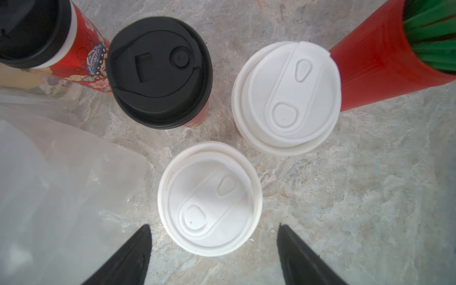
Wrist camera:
depth reading for the white-lidded cup at pixel <287, 96>:
12.9 cm
the black-lidded cup at pixel <159, 64> depth (from camera):
13.2 cm
the black-lidded cup at pixel <159, 64> span across:
8.3 cm
